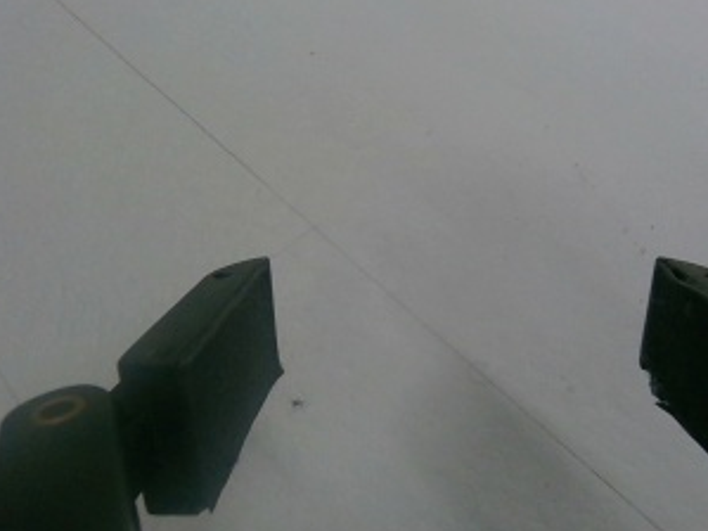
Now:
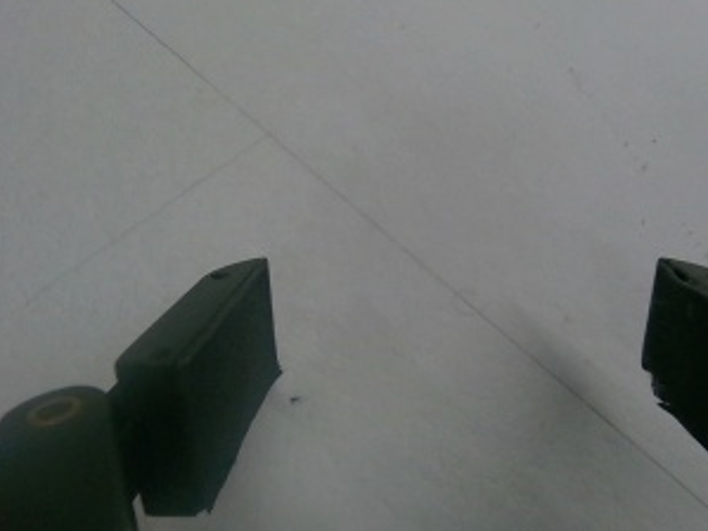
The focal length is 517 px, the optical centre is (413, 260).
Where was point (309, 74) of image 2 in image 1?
[350, 177]
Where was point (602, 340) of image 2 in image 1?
[608, 411]
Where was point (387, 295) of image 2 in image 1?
[414, 368]
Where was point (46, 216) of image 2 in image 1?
[135, 300]
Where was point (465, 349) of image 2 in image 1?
[482, 418]
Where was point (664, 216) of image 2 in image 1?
hidden
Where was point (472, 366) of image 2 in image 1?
[488, 433]
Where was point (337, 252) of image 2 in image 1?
[371, 331]
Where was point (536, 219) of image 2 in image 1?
[547, 300]
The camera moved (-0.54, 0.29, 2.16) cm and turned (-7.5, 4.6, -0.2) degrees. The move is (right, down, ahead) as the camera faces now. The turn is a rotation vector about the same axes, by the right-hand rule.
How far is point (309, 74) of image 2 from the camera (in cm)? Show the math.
Match in image 1: (350, 177)
Lens distortion: small
Without the rotation = (350, 177) rotated by (7.5, -4.6, 0.2) degrees = (305, 104)
Disparity in y = 104 - 74 = 30 px
Pixels from centre = 104 - 260 = -156 px
Depth = (focal length * move down - pixels from centre * move ahead) / disparity = (517 * 0.29 - (-156) * 2.16) / 30 = (149.93 - (-336.96)) / 30 = 486.89 / 30 = 16.2 cm
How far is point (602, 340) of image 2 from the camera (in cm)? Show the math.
Match in image 1: (608, 411)
Lens distortion: small
Without the rotation = (608, 411) rotated by (7.5, -4.6, 0.2) degrees = (557, 338)
Disparity in x = 557 - 602 = -45 px
Pixels from centre = 557 - 413 = 144 px
Depth = (focal length * move right - pixels from centre * move ahead) / disparity = (517 * (-0.54) - 144 * 2.16) / (-45) = (-279.18 - 311.04) / (-45) = -590.22 / (-45) = 13.1 cm
